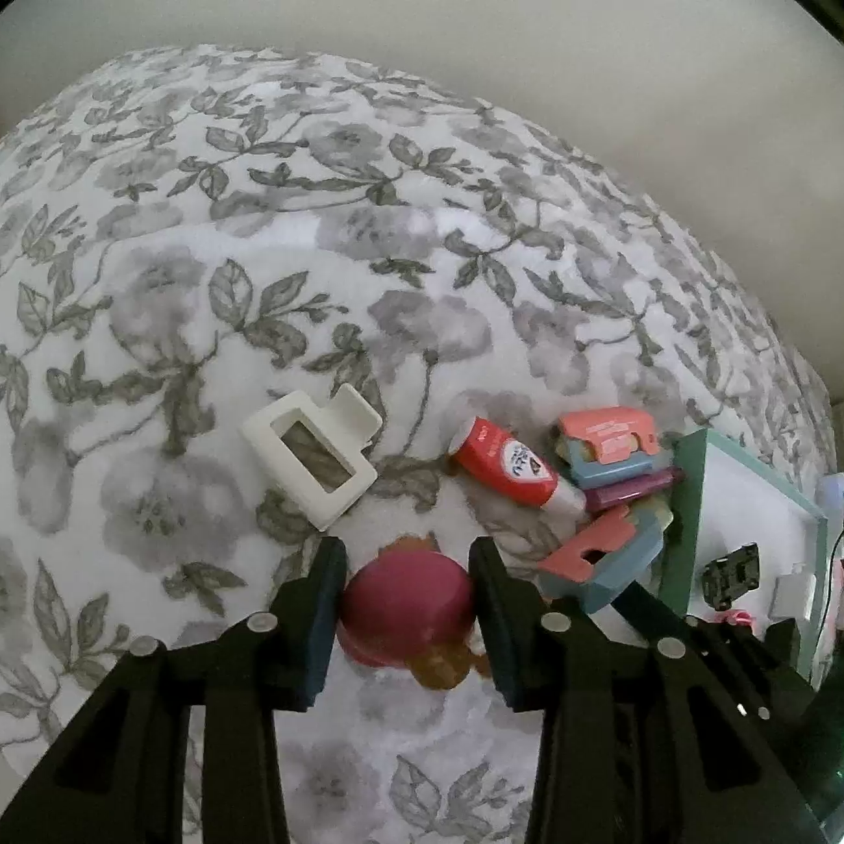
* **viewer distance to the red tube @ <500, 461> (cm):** 18.0
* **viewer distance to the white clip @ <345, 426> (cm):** 16.5
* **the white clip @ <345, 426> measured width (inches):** 1.9
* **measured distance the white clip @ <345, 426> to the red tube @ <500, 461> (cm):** 7.2
